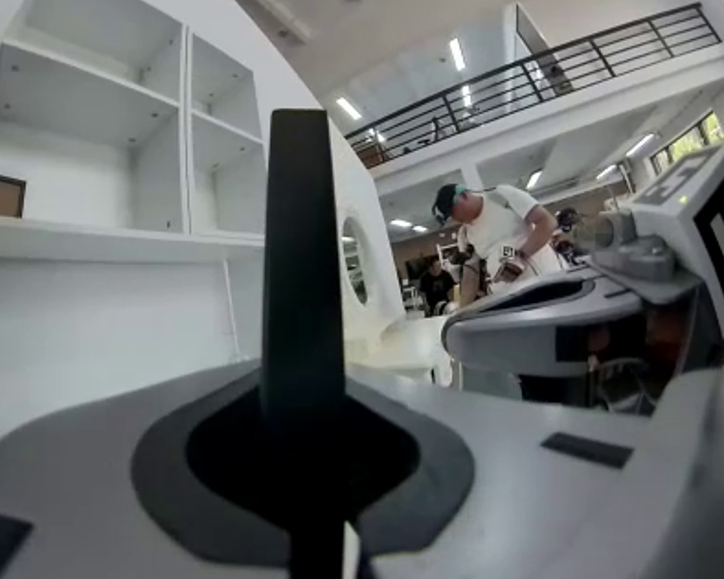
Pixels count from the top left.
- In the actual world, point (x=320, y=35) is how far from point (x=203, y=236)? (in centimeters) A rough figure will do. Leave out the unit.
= 548
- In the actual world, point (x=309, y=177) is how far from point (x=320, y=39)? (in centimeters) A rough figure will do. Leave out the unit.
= 577
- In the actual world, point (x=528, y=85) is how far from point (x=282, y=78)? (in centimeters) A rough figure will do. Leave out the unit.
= 398
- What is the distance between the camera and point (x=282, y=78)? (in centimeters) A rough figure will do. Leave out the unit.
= 133
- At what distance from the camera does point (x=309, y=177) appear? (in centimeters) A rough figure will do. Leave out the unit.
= 9
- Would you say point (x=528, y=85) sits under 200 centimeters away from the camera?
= No.
